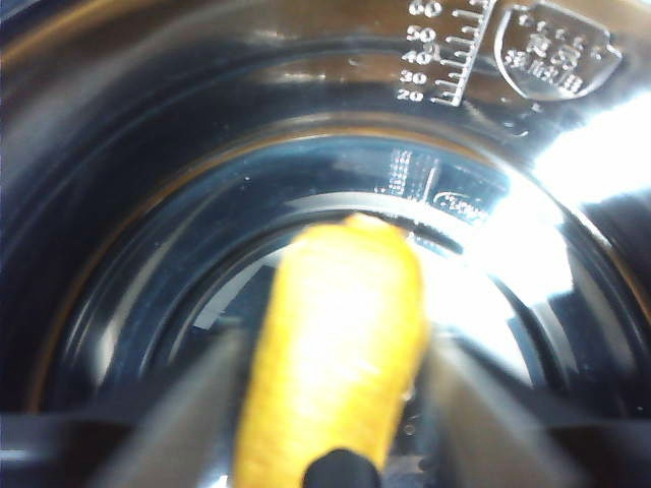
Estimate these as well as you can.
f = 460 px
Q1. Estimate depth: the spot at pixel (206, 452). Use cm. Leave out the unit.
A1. 11.0

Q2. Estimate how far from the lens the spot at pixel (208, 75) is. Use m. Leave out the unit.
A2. 0.121

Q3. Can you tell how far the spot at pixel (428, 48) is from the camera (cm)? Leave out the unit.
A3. 11.9

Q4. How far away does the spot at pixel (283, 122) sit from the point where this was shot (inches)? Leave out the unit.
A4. 5.6

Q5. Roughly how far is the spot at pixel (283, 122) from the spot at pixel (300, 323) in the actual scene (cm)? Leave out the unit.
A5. 6.6

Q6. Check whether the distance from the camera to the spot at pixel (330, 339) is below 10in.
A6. Yes.

